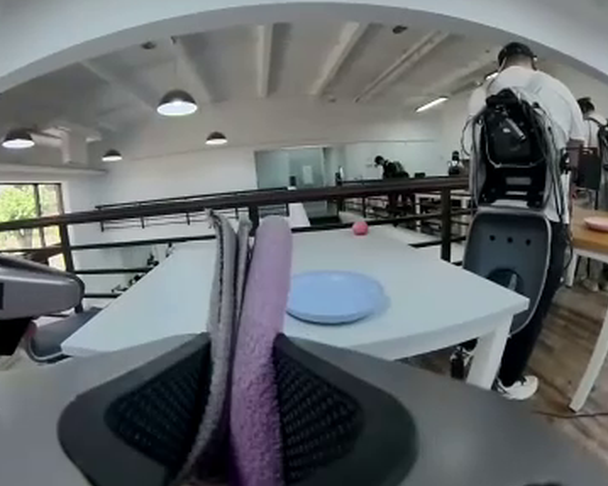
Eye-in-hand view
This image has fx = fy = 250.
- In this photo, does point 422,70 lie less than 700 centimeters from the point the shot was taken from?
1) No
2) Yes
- 2
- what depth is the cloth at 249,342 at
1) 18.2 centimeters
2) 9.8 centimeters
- 2
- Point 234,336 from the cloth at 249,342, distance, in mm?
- 7 millimeters.
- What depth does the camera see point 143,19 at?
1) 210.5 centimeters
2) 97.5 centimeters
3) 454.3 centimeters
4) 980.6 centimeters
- 2
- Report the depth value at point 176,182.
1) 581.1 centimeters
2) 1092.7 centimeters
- 1
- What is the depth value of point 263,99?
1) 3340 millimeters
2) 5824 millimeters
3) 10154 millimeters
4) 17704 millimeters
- 2
